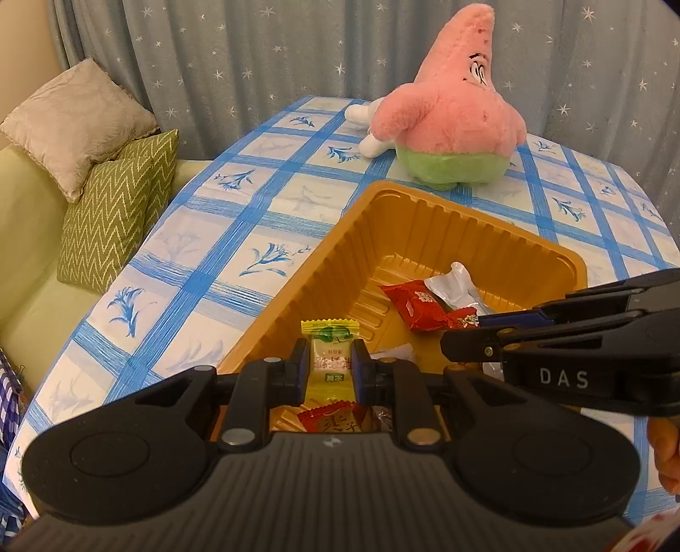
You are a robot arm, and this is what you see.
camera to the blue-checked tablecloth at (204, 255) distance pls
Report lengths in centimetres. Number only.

32.0

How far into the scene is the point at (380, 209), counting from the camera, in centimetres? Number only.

28.1

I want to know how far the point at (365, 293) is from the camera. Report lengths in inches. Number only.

11.0

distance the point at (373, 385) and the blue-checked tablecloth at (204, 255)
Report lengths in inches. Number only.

10.7

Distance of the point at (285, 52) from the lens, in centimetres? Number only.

62.3

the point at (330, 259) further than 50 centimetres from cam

no

